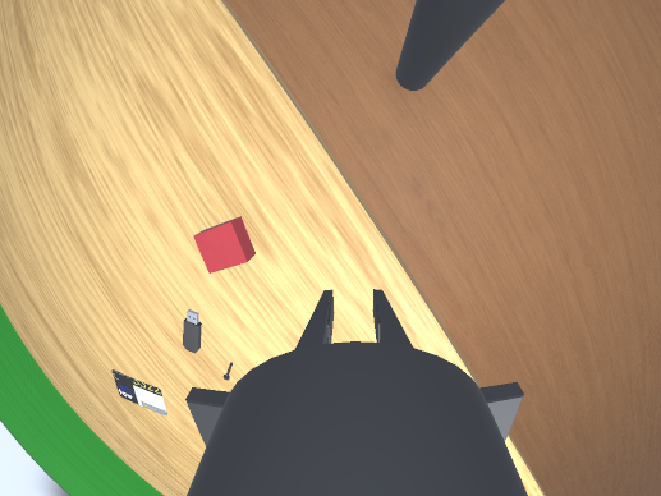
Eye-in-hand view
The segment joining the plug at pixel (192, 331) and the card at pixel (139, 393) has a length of 17.7 cm.
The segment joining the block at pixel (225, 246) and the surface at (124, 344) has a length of 22.9 cm.
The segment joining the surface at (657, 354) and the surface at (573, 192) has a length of 99.2 cm.
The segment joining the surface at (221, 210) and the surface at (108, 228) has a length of 14.7 cm.
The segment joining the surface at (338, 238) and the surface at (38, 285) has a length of 44.5 cm.
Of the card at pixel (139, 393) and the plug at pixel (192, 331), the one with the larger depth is the card.
